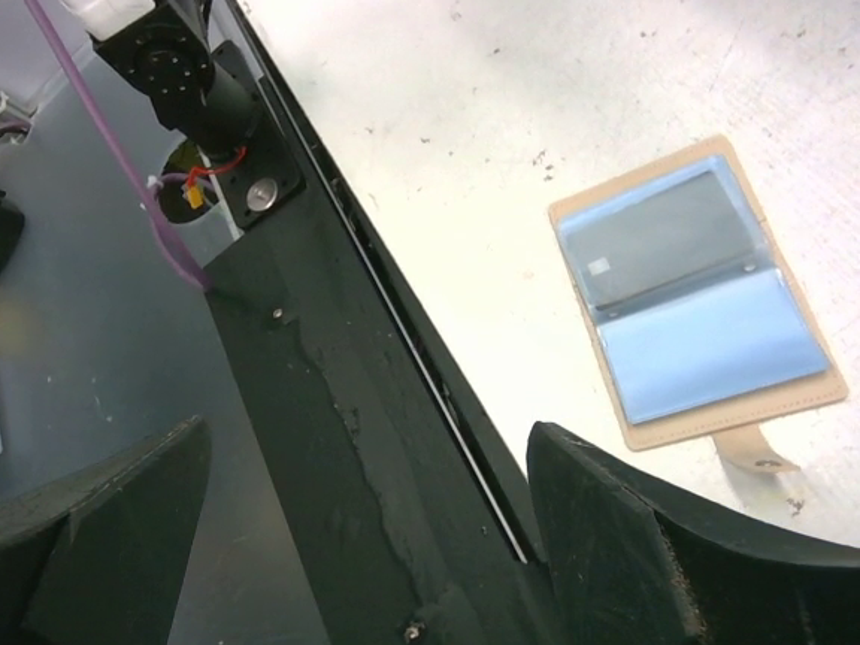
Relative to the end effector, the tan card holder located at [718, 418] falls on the right.
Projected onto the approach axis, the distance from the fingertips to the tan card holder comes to 0.087 m.
